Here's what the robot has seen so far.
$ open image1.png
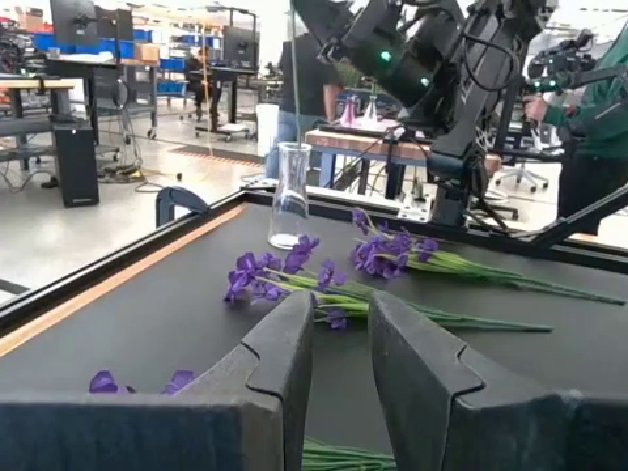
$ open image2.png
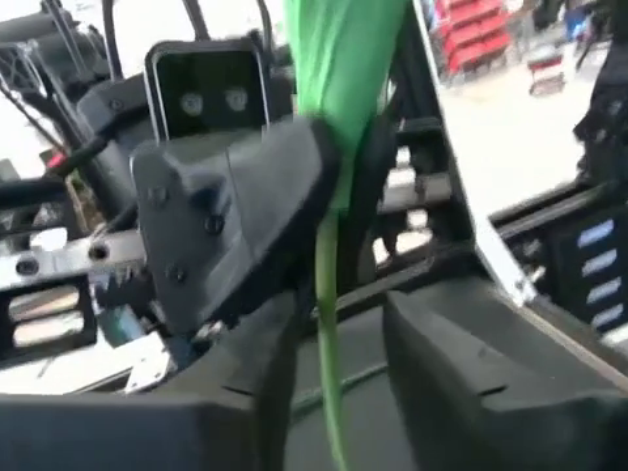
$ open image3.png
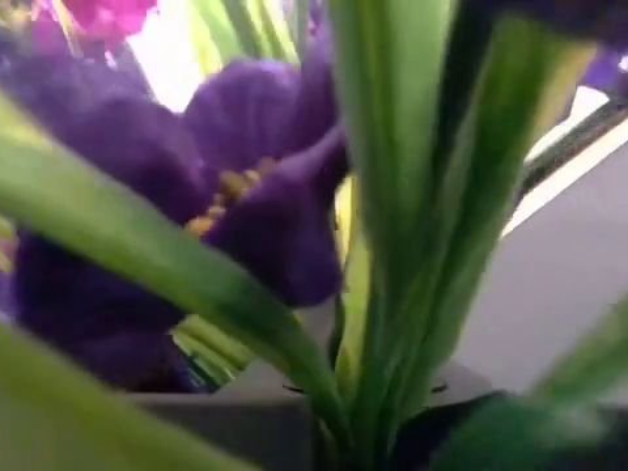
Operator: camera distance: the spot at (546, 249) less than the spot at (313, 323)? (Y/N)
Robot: N
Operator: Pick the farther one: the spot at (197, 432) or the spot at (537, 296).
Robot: spot at (537, 296)
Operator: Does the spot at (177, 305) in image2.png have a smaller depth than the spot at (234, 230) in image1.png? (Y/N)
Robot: Y
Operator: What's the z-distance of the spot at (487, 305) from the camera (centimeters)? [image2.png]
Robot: 45.0
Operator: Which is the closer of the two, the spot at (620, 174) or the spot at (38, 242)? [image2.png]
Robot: spot at (38, 242)
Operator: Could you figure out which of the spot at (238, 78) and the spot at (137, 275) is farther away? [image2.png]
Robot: spot at (238, 78)
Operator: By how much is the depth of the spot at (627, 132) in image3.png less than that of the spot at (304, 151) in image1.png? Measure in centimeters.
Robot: 13.9
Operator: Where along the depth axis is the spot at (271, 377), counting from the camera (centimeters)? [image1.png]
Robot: 6.3
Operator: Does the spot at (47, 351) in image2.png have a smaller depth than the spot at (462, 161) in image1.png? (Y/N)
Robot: Y
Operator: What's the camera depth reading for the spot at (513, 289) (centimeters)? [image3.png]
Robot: 34.3
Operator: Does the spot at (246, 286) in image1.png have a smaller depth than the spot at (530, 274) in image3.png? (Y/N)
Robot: N
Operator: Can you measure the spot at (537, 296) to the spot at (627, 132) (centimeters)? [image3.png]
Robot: 24.1
